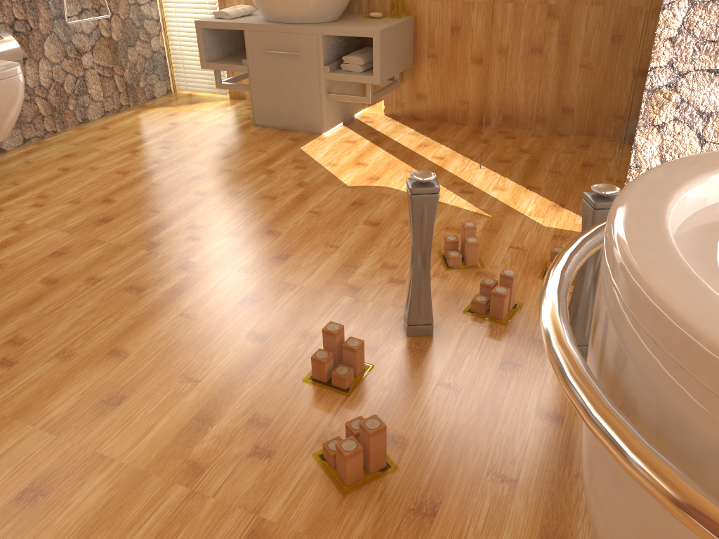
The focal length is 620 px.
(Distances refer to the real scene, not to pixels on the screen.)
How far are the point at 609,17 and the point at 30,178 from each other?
2.81m

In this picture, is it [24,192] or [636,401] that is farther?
[24,192]

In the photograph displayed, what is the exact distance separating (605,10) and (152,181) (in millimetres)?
2221

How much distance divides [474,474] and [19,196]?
2.41 m

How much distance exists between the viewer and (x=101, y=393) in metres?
1.61

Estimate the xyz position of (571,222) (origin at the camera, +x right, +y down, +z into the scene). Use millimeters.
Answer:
(832, -186, 2446)

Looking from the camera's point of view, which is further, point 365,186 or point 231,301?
point 365,186

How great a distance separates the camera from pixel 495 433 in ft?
4.78

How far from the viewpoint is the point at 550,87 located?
2.87m

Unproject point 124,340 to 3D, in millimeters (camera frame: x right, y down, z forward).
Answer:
(-682, 207, 1808)

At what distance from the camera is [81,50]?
3628mm

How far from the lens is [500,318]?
1857 mm

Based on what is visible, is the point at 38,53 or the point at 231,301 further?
the point at 38,53

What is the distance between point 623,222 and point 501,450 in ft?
2.43

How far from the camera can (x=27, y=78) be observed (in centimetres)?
335

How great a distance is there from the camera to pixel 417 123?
3.66 m

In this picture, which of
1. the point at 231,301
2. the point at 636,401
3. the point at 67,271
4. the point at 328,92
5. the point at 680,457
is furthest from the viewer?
the point at 328,92

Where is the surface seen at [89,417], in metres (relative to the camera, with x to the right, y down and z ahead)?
(-0.66, 0.36, 1.53)

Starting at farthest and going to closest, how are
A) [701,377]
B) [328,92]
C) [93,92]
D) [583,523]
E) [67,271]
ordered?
[93,92] > [328,92] > [67,271] > [583,523] > [701,377]

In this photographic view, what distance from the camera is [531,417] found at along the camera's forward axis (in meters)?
1.50

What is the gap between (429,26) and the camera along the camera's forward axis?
348cm

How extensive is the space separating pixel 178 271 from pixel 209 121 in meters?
1.86

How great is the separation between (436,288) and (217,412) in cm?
83
